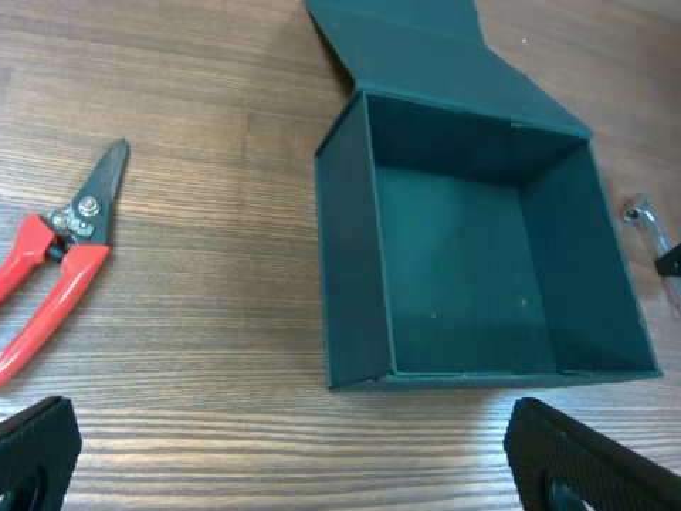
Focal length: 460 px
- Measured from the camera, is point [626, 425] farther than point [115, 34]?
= Yes
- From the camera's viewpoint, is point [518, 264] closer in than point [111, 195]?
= No
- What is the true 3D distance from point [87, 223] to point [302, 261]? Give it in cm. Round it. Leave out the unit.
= 14
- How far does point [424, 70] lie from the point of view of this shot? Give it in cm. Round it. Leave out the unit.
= 36
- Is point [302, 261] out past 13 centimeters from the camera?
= Yes
